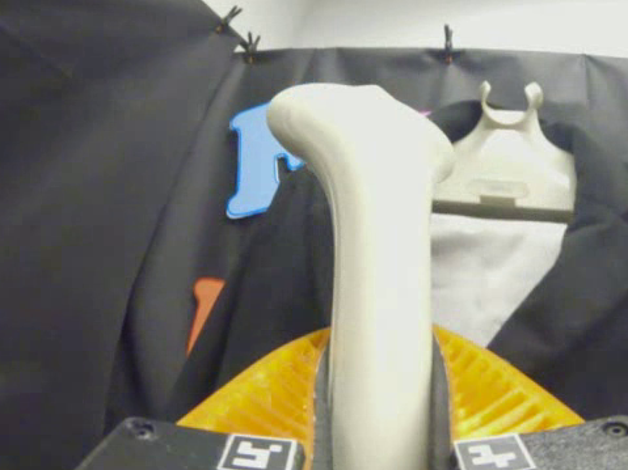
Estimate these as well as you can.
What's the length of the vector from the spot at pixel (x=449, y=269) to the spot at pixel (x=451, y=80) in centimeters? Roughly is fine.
75 cm

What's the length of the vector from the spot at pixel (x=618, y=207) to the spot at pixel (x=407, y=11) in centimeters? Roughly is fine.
150 cm

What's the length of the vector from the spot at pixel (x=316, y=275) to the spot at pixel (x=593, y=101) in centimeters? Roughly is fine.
76 cm

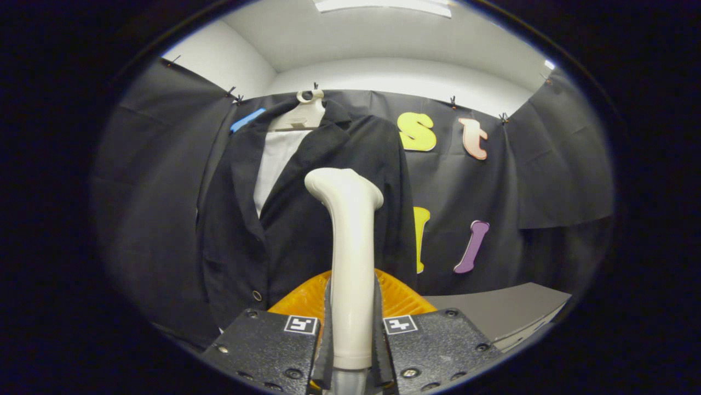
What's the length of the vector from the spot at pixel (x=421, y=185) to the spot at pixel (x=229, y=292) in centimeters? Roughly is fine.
76 cm

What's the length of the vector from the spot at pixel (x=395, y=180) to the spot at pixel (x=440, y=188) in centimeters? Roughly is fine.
51 cm

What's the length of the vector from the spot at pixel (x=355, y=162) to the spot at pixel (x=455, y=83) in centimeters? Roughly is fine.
121 cm

